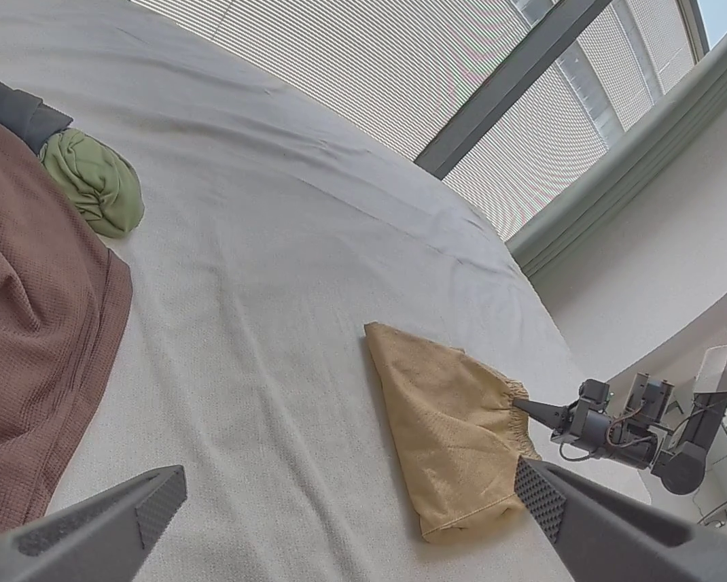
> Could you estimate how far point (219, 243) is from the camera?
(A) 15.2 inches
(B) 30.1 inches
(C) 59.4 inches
A
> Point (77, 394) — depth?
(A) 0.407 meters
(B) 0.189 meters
B
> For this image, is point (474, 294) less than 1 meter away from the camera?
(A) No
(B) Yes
B
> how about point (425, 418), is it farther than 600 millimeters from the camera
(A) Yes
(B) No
B
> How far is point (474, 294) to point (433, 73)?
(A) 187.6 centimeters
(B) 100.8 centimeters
B
